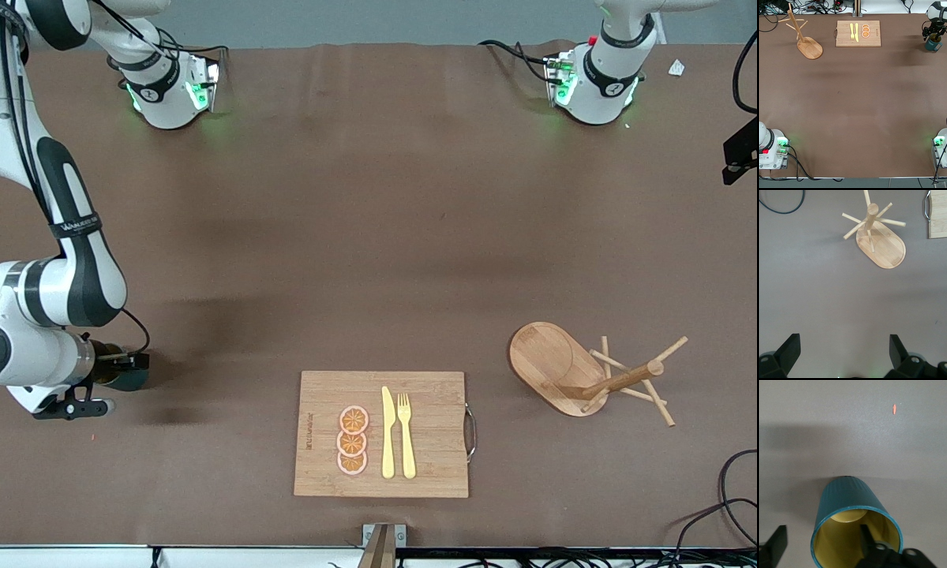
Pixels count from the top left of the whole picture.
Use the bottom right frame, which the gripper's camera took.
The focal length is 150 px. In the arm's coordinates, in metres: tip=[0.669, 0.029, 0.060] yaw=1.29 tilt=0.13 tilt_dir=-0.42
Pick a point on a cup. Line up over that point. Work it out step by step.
Cup: pixel (853, 521)
Spot straight below the gripper: (823, 529)
Error right in the image ≈ 0.041 m
Error up in the image ≈ -0.026 m (measured parallel to the ground, though from here the point appears above the landing spot)
Image right, in the arm's axes = (cos(yaw), sin(yaw)) = (cos(1.29), sin(1.29)) = (0.277, 0.961)
Image up, in the arm's axes = (-sin(yaw), cos(yaw)) = (-0.961, 0.277)
Move = error right · image right + error up · image up = 0.041 · (0.277, 0.961) + (-0.026) · (-0.961, 0.277) = (0.036, 0.032) m
Goal = tip + move = (0.669, 0.029) + (0.036, 0.032) = (0.705, 0.061) m
Distance to move = √(0.036² + 0.032²) = 0.048 m
Lined up before the move (within 0.02 m)? 0.048 ≥ 0.02, so no
